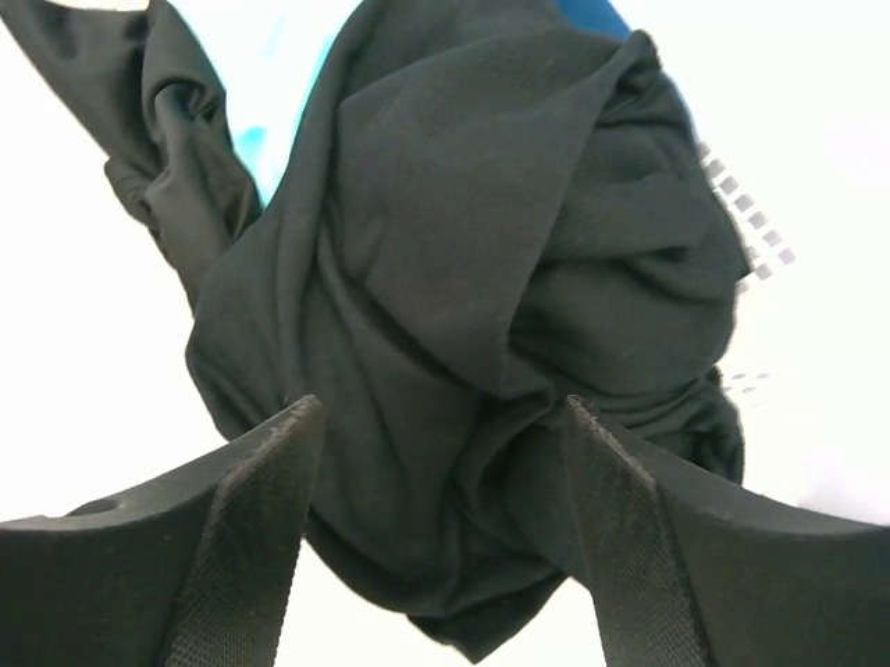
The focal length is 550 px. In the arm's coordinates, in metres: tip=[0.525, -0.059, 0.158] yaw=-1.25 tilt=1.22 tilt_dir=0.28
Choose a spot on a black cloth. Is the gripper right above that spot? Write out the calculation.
Black cloth: at (495, 236)
Spot straight below the gripper: (432, 424)
Gap right in the image ~ 0.011 m
Gap up in the image ~ 0.040 m
Image right, in the arm's axes = (cos(yaw), sin(yaw)) = (cos(-1.25), sin(-1.25)) = (0.315, -0.949)
Image up, in the arm's axes = (-sin(yaw), cos(yaw)) = (0.949, 0.315)
Move = gap right * image right + gap up * image up = 0.011 * (0.315, -0.949) + 0.040 * (0.949, 0.315) = (0.041, 0.002) m
Goal = tip + move = (0.525, -0.059) + (0.041, 0.002) = (0.566, -0.057) m
Length of the move = sqrt(0.041**2 + 0.002**2) = 0.041 m
Lined up (within 0.02 m)? 0.041 >= 0.02, so no
